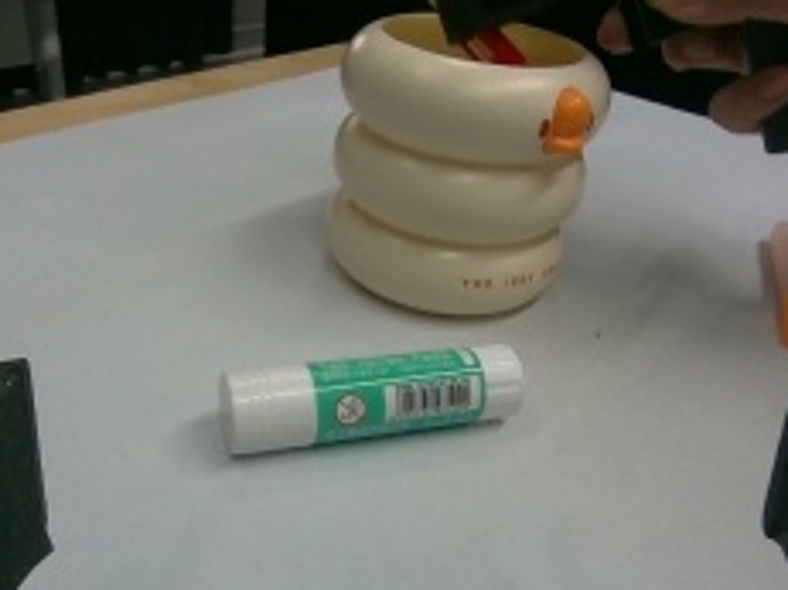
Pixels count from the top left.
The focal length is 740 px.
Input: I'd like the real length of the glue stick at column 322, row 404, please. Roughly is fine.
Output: About 95 mm
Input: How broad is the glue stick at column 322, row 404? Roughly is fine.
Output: About 24 mm
